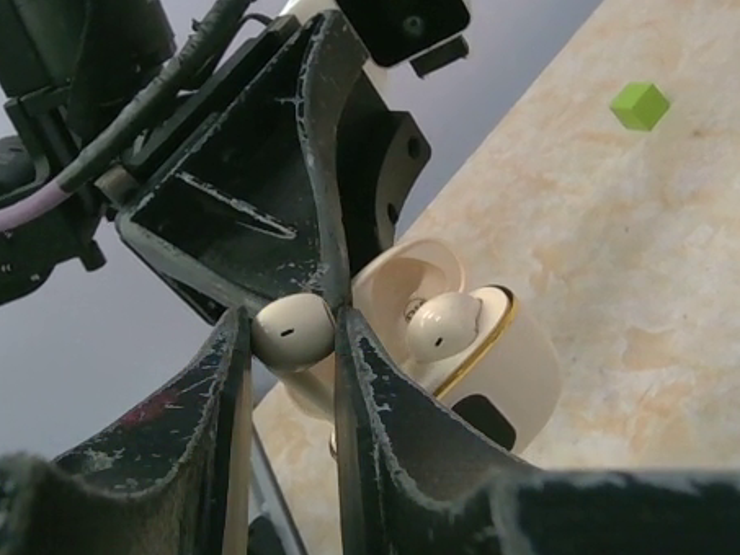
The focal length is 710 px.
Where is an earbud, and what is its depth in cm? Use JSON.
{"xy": [291, 327], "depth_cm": 14.1}
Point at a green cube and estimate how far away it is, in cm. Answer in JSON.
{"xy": [637, 106], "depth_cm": 50.9}
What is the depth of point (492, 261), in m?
0.55
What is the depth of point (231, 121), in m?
0.22
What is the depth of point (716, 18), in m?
0.54
